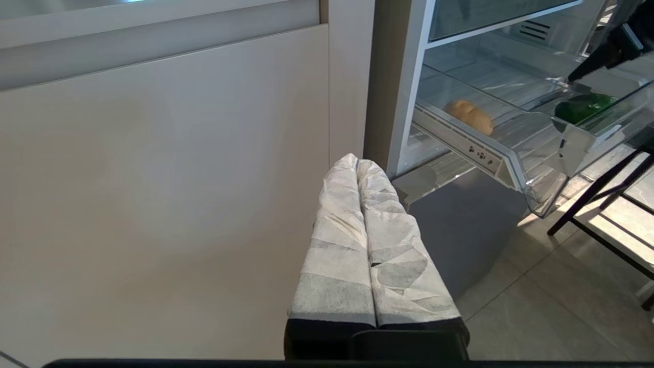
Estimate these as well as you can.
[request] Is it the spot at pixel (351, 116) or the spot at pixel (59, 166) that's farther from the camera?
[reply] The spot at pixel (351, 116)
[request] In this picture, how far from the camera is the spot at pixel (425, 174) in millimeters?
[reply] 631mm
[request] Quick one: depth of the spot at pixel (488, 112) in millimeters?
[reply] 681mm
[request] Estimate how far the spot at pixel (351, 116) lies from the spot at pixel (488, 112) in the physical scene. I need it in millimeters.
[reply] 345mm
